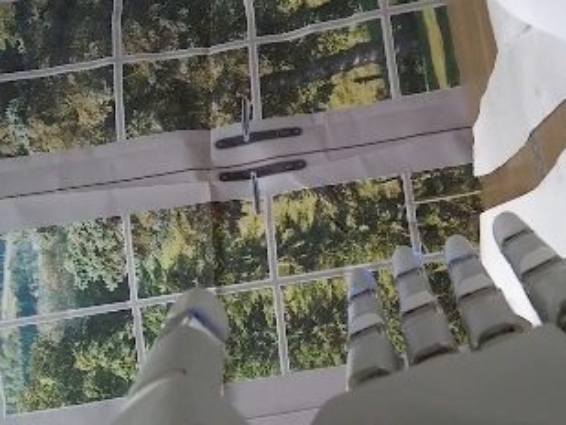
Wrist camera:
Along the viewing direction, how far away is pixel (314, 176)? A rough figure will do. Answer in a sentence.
In this image, the depth of pixel (314, 176) is roughly 584 mm.
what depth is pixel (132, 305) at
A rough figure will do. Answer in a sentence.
The camera depth at pixel (132, 305) is 618 mm.
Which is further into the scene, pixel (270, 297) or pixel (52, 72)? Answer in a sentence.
Measured from the camera, the farther of pixel (270, 297) and pixel (52, 72) is pixel (52, 72).
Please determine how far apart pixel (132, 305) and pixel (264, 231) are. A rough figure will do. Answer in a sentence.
A string stretched from pixel (132, 305) to pixel (264, 231) would measure 203 mm.
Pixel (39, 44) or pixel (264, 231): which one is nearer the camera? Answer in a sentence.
Out of pixel (39, 44) and pixel (264, 231), closest to the camera is pixel (264, 231).
